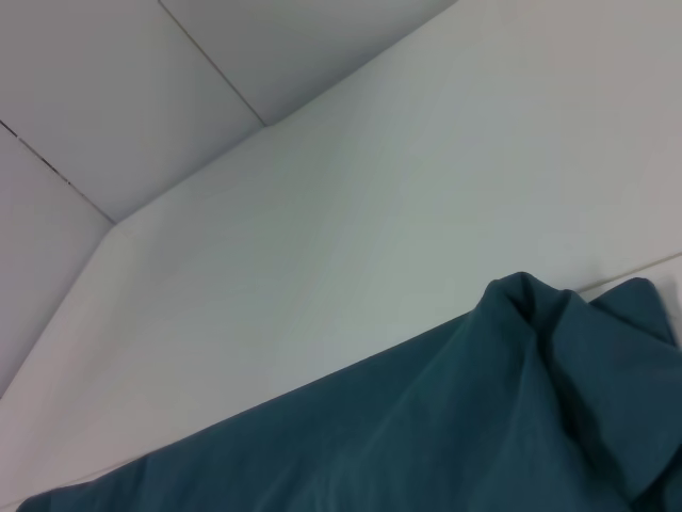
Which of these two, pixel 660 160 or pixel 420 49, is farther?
pixel 420 49

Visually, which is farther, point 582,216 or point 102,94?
point 102,94

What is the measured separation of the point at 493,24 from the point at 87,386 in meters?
0.61

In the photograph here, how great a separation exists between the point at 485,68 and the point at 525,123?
0.14 metres

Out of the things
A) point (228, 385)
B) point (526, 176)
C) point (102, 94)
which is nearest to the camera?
point (526, 176)

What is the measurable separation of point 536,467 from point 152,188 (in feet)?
3.28

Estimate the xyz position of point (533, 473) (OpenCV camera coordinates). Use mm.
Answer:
(76, 88, 265)

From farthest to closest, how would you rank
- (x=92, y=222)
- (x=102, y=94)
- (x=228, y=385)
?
1. (x=92, y=222)
2. (x=102, y=94)
3. (x=228, y=385)

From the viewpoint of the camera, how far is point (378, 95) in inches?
31.08

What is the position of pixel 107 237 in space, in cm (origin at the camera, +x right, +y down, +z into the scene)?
(-44.6, -3.8, 120.7)

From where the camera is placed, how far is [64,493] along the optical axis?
0.59 metres

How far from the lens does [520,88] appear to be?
57.0cm

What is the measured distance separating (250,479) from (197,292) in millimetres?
325

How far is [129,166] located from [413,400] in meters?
0.92

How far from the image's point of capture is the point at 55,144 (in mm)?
1120

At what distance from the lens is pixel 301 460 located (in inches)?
16.60

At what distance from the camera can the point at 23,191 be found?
110.9 centimetres

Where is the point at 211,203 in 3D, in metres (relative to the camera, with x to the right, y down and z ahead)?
(-0.197, -0.079, 0.935)

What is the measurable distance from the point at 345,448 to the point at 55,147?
935mm

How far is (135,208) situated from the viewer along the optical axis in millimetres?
1189

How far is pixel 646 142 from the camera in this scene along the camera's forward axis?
41.3 cm

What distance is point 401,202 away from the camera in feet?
1.86
